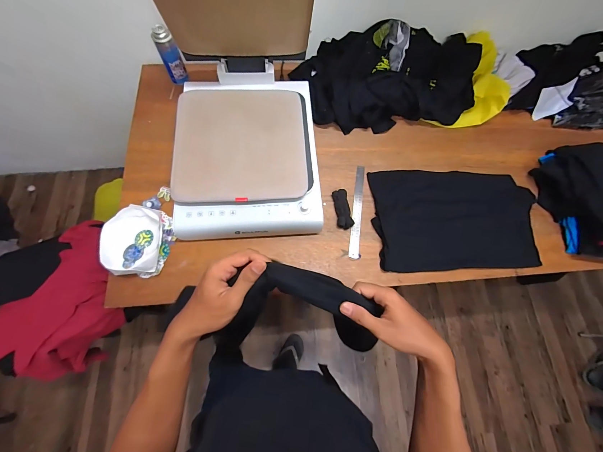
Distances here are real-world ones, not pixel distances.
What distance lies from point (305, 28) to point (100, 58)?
4.583 feet

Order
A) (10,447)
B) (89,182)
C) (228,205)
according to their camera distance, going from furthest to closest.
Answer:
(89,182)
(10,447)
(228,205)

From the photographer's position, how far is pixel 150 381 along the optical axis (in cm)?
32.2

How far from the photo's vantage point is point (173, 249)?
76.7cm

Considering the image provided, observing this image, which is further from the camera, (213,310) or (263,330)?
(263,330)

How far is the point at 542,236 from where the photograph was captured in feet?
2.841

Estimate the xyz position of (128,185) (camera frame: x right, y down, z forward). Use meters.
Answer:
(-0.550, -0.130, 0.829)

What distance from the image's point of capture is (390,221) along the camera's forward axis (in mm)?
802

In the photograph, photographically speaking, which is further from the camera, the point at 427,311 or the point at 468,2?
the point at 427,311

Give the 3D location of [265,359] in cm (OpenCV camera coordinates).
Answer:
(-19.2, 71.8, 140.3)

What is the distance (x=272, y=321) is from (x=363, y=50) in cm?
131.6

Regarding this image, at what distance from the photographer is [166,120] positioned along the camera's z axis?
2.998ft

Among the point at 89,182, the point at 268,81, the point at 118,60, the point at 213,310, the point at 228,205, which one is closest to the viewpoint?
the point at 213,310

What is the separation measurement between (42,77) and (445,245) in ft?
6.817

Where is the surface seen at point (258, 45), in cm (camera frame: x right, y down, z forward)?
(-13.3, -55.7, 80.7)

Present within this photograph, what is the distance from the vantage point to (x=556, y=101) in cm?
97.4

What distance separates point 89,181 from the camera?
1.704 metres

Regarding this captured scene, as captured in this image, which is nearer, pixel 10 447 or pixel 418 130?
pixel 418 130

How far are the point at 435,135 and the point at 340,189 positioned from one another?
43.5cm

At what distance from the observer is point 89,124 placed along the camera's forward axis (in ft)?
5.356

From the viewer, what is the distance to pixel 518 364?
146.6 centimetres

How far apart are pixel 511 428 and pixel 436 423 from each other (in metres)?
1.615

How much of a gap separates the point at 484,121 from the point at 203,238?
107.3 cm
